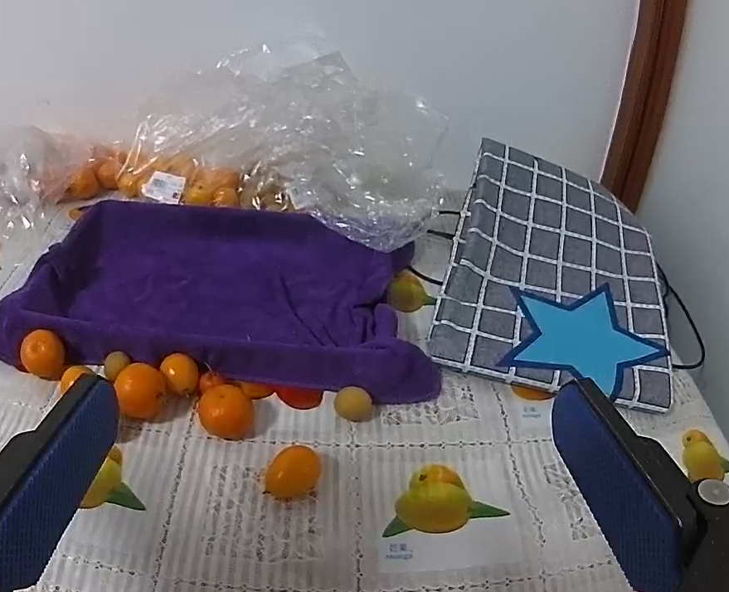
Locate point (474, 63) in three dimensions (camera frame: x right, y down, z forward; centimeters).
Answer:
(15.5, -31.2, 63.4)

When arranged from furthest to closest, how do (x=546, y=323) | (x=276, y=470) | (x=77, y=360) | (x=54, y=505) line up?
(x=546, y=323), (x=77, y=360), (x=276, y=470), (x=54, y=505)

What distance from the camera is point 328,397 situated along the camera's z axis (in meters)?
0.408

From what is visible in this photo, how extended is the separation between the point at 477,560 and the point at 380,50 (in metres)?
0.594

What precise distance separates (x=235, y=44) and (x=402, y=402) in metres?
0.502

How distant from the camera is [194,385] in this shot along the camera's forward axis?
382 mm

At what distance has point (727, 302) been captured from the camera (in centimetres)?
49.6

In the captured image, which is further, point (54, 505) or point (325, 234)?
point (325, 234)

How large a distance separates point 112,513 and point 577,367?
38.4cm

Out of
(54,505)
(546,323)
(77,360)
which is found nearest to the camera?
(54,505)

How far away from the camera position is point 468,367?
427 millimetres

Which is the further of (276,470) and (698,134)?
(698,134)

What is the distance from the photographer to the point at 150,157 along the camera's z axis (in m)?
0.610

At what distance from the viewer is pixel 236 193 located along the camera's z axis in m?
0.609

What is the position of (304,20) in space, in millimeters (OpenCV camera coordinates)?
(-75, -355, 590)

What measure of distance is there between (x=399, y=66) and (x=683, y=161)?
1.363ft

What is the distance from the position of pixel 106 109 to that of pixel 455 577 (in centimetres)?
71.5

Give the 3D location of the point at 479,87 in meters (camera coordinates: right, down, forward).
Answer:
(0.164, -0.285, 0.655)

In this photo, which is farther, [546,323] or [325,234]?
[325,234]

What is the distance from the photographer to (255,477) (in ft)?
1.117

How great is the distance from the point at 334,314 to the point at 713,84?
0.547m

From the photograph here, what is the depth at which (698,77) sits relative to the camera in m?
0.524

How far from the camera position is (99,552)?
269 millimetres
